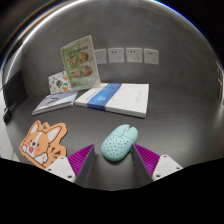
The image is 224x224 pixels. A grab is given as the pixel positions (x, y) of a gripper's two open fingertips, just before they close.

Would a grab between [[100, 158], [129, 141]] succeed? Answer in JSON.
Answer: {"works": false, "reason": "finger_hits_object"}

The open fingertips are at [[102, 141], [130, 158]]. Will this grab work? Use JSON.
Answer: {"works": true}

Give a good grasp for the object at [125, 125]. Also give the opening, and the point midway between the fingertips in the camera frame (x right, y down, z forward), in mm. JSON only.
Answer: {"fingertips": [[106, 136], [134, 156]], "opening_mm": 88, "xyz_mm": [17, 80, 193]}

